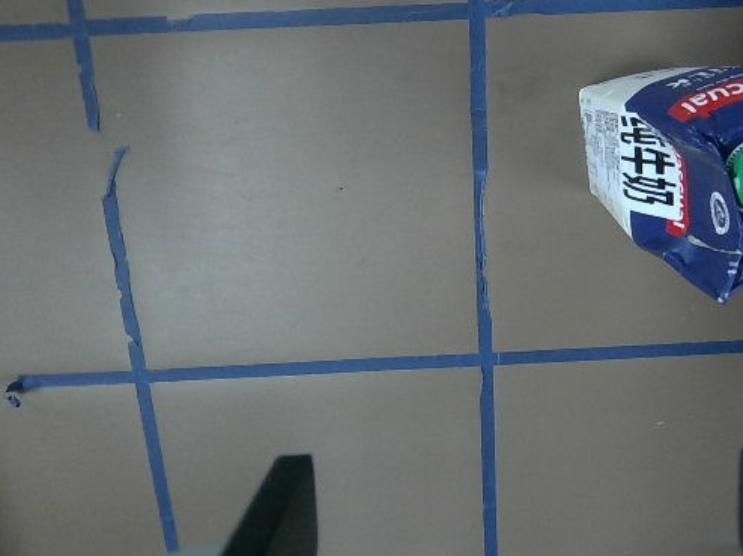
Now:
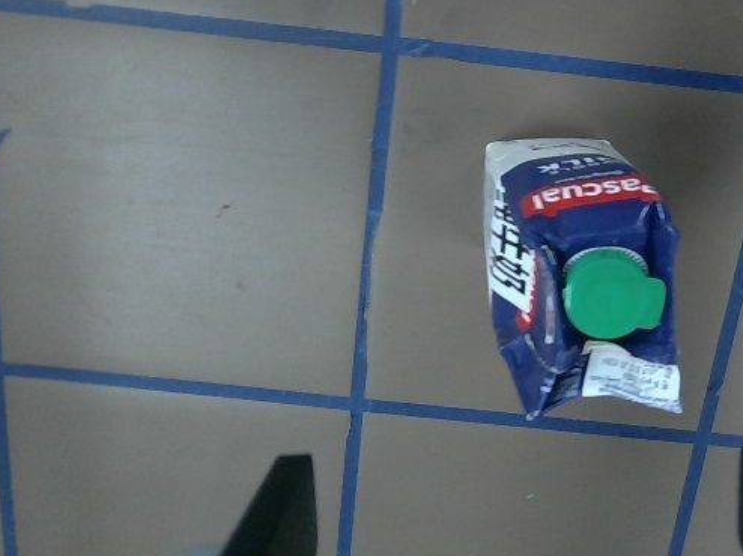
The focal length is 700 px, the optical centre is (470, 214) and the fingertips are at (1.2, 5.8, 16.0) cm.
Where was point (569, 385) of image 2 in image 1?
out of view
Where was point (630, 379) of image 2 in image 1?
out of view
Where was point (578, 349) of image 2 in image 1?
out of view
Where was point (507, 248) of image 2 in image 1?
[644, 167]
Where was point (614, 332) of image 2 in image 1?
out of view
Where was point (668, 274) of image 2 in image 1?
out of view
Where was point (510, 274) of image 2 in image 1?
[652, 190]
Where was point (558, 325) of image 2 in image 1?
[735, 212]
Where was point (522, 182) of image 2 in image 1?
[661, 97]
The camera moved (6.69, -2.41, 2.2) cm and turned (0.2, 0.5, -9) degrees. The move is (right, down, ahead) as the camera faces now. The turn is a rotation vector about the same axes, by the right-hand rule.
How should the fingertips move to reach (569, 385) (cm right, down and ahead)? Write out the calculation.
Match in image 1: out of view, so can't triangulate
Estimated depth ≈ 25.4 cm
Right of the camera = (x − centre x) × depth / focal length = (569 − 470) × 25.4 / 700 = 3.6 cm
Down from the camera = (y − centre y) × depth / focal length = (385 − 214) × 25.4 / 700 = 6.2 cm
Offset = (right, down, depth) − fingertips = (3.6, 6.2, 25.4) − (1.2, 5.8, 16.0) = (2.4, 0.4, 9.4) cm
Is that point where the fingertips would close? no
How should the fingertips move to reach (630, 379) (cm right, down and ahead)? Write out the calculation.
Match in image 1: out of view, so can't triangulate
Estimated depth ≈ 25.1 cm
Right of the camera = (x − centre x) × depth / focal length = (630 − 470) × 25.1 / 700 = 5.7 cm
Down from the camera = (y − centre y) × depth / focal length = (379 − 214) × 25.1 / 700 = 5.9 cm
Offset = (right, down, depth) − fingertips = (5.7, 5.9, 25.1) − (1.2, 5.8, 16.0) = (4.5, 0.1, 9.1) cm
Is that point where the fingertips would close? no
